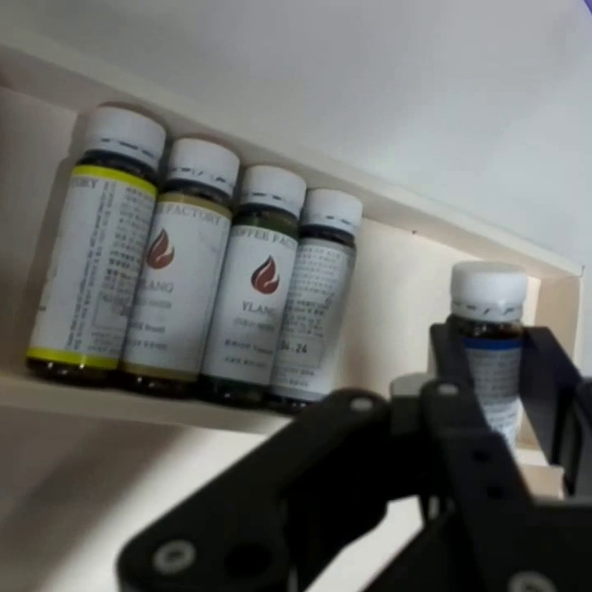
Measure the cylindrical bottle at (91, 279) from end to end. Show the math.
Real span: about 8.1 cm
Opposite edges: (67, 381), (133, 112)
Apparent span = sqrt((133 - 67)^2 + (381 - 112)^2) = 277 px
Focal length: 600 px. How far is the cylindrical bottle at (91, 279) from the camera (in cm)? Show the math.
Depth = focal length * real span / apparent span = 600 * 8.1 / 277 = 17.5 cm
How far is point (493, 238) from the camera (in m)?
0.267
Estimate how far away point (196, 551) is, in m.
0.083
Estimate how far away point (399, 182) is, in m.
0.262
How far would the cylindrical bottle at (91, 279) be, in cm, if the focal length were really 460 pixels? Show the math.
Depth = focal length * real span / apparent span = 460 * 8.1 / 277 = 13.5 cm
